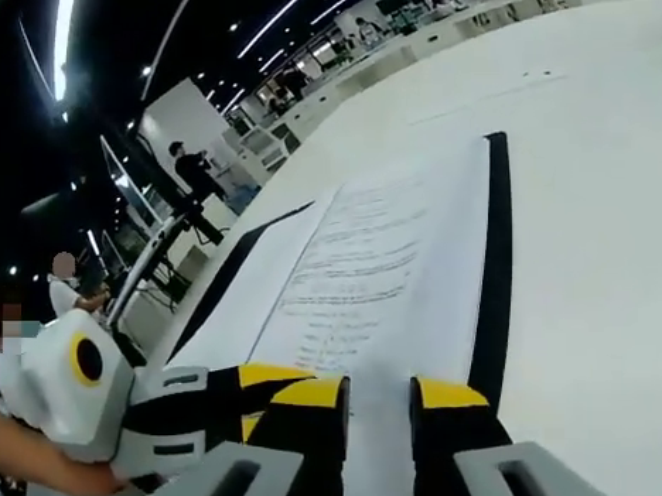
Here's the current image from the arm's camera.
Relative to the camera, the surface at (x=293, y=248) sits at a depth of 33.5 cm.
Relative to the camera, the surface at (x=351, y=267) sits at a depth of 22.9 cm.
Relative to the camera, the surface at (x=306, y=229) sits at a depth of 34.9 cm.
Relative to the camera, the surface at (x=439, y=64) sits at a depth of 60.1 cm.
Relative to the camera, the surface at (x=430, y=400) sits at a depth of 9.5 cm.
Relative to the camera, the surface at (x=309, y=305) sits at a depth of 22.9 cm.
